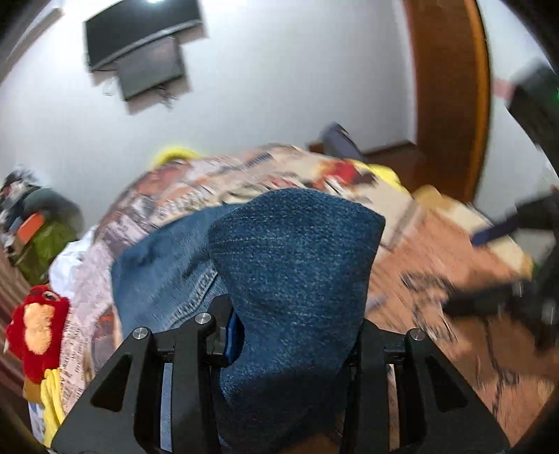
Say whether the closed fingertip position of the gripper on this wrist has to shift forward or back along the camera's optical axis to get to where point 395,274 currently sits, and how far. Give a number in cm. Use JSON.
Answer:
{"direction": "forward", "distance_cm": 10.6}

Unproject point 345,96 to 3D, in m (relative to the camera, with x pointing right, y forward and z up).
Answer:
(0.494, 1.379, 0.982)

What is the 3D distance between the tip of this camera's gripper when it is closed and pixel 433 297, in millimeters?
202

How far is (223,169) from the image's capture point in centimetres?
56.7

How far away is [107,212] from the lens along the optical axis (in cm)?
51.0

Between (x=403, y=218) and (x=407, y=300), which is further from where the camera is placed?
(x=403, y=218)

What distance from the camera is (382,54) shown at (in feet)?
4.067

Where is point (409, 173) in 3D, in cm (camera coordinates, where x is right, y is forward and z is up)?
(106.1, 149.5, 42.1)

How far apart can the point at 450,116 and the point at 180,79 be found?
1.998 metres

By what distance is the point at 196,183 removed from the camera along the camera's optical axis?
20.34 inches

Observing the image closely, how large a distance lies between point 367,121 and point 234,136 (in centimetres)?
111.3

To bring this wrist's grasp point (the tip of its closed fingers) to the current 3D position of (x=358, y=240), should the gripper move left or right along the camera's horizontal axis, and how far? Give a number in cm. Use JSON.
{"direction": "right", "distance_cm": 2.7}

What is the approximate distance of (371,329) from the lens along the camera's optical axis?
0.224 ft

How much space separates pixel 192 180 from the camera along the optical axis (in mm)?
527

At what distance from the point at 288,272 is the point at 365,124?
188.3 cm

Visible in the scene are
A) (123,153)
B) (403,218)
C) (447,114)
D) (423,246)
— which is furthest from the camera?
(447,114)

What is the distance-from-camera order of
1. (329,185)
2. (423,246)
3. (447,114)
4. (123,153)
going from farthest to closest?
(447,114) > (123,153) > (329,185) > (423,246)

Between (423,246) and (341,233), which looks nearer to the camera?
(341,233)

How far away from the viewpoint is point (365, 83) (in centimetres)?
136.7

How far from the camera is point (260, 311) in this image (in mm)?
63

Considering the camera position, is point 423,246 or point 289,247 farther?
point 423,246

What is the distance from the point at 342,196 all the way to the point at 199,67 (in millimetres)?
1211

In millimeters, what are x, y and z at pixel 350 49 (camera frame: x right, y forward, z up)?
(533, 1161, 1328)

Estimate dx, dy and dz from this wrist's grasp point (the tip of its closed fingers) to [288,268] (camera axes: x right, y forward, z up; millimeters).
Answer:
(3, -66, 21)

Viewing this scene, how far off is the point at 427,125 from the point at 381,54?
77.2 centimetres

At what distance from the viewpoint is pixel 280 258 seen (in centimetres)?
6.6

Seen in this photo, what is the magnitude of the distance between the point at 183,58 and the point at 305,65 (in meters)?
0.801
